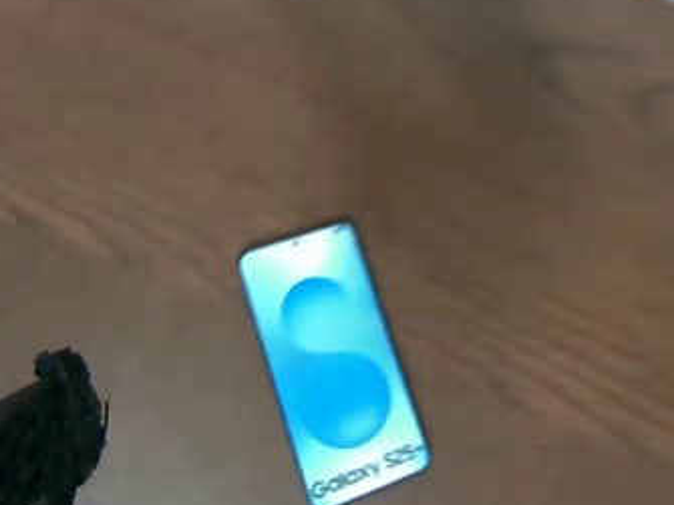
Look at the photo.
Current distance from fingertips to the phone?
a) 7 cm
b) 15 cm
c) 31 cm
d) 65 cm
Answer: c
